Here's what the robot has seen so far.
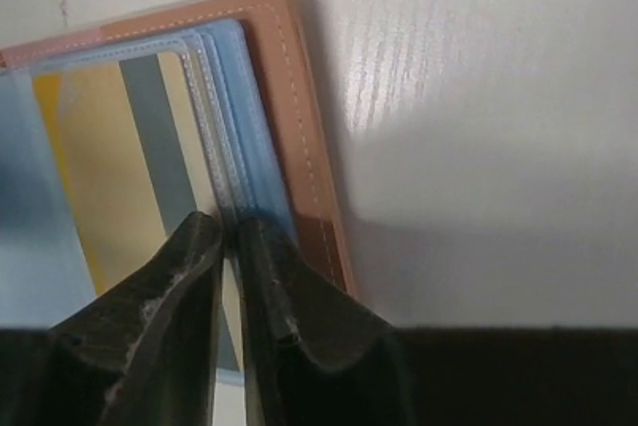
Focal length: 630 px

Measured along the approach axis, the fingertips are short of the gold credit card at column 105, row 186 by 2 cm.
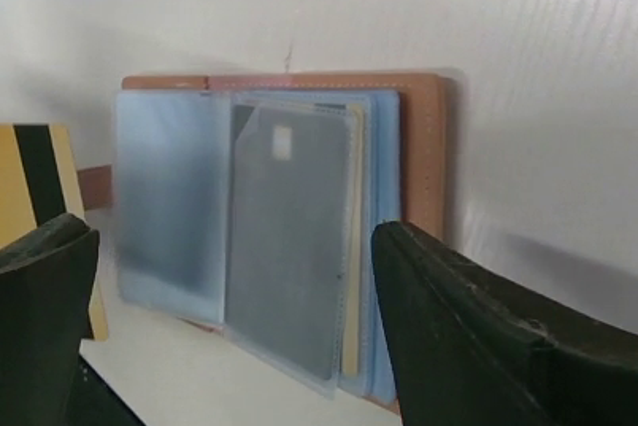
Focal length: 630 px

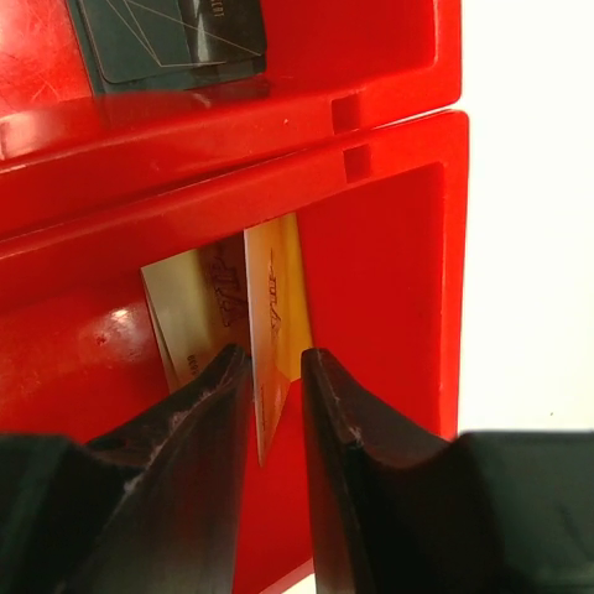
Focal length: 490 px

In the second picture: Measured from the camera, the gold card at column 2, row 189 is 21 cm away.
